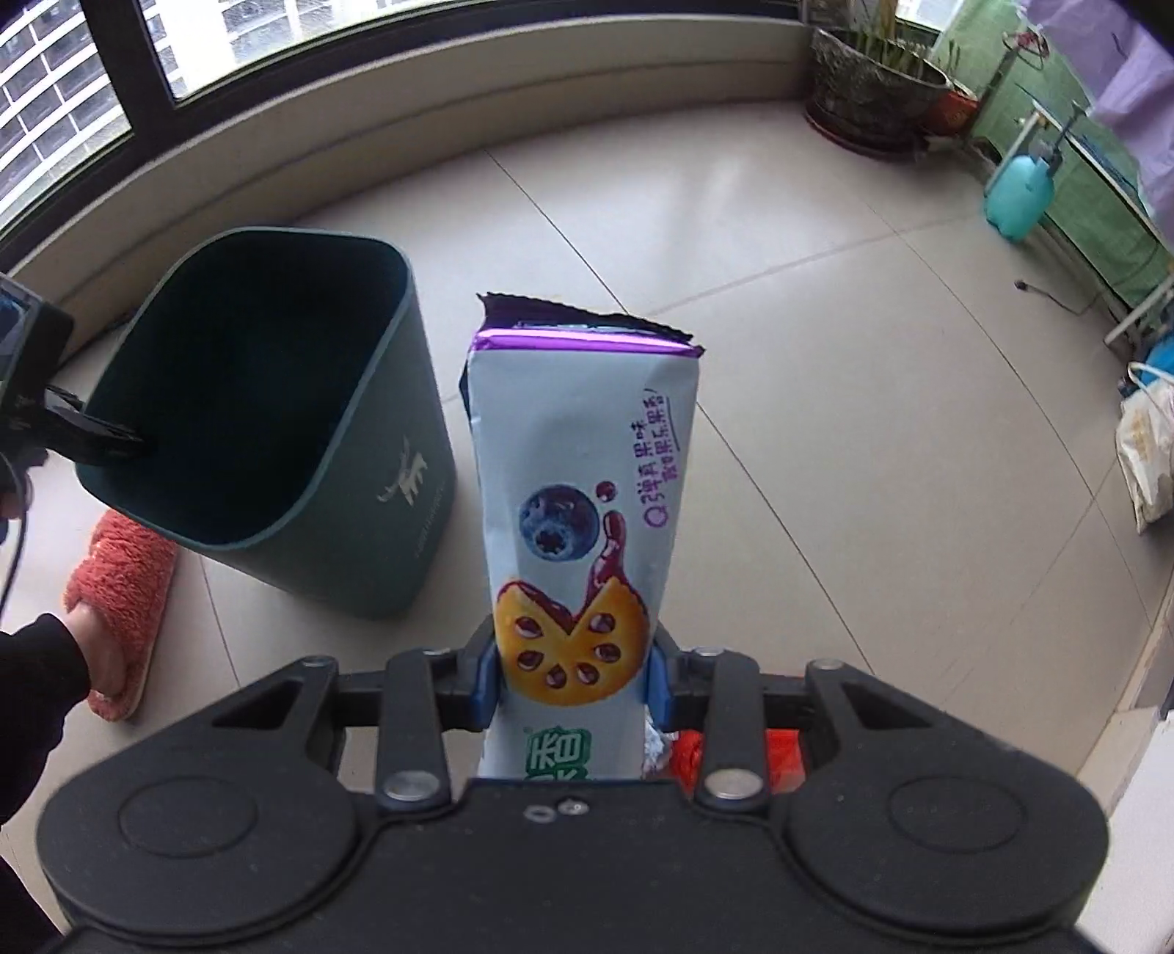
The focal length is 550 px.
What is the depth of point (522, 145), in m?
0.754
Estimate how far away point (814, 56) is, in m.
0.841
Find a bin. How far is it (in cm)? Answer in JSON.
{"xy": [275, 369], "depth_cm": 41.9}
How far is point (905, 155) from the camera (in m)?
0.872
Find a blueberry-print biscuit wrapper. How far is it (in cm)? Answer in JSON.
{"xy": [580, 402], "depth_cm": 9.2}
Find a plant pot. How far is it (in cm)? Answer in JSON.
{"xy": [870, 107], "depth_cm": 78.8}
